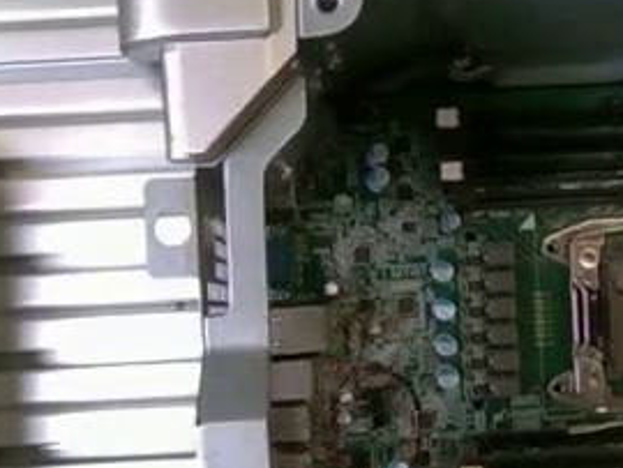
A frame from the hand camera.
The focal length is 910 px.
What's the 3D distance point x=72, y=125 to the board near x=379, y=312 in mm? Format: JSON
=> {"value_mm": 149}
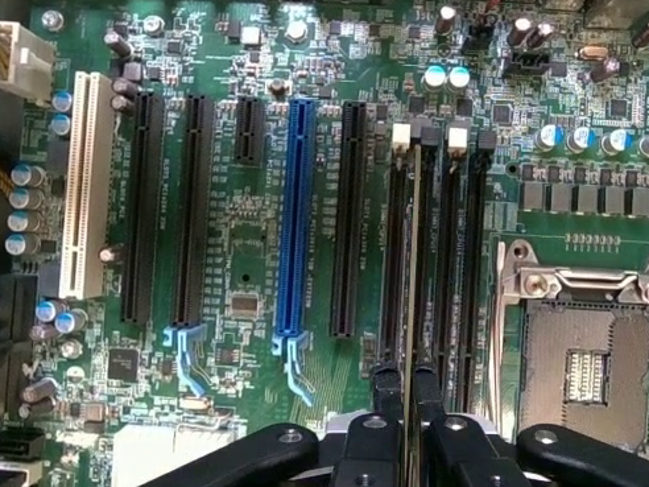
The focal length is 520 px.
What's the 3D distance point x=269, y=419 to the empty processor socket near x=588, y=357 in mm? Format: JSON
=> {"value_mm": 127}
